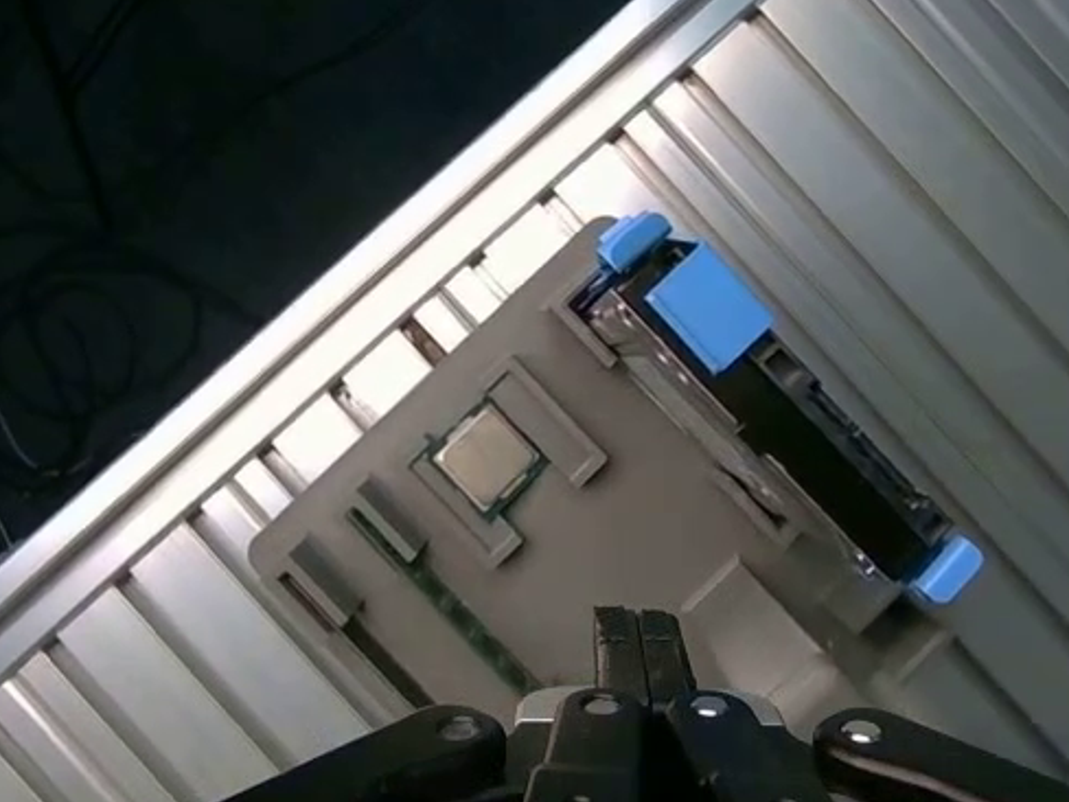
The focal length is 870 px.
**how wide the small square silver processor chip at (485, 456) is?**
About 3.4 cm.

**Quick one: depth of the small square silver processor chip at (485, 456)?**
It's about 34.7 cm away.

